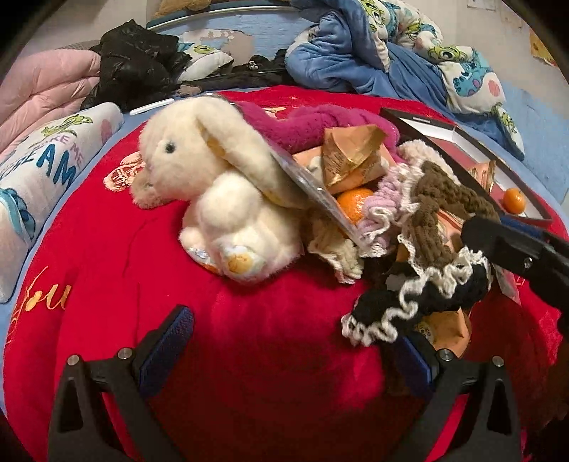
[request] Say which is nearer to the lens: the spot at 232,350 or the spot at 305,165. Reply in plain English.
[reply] Of the spot at 305,165 and the spot at 232,350, the one nearer the lens is the spot at 232,350.
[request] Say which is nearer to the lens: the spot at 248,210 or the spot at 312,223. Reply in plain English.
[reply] Of the spot at 312,223 and the spot at 248,210, the one nearer the lens is the spot at 248,210.
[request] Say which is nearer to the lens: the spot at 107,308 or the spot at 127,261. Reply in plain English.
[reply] Of the spot at 127,261 and the spot at 107,308, the one nearer the lens is the spot at 107,308.
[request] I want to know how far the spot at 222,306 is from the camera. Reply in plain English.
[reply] The estimated depth of the spot at 222,306 from the camera is 108 millimeters.
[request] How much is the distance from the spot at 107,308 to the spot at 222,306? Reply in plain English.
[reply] The distance of the spot at 107,308 from the spot at 222,306 is about 76 millimeters.
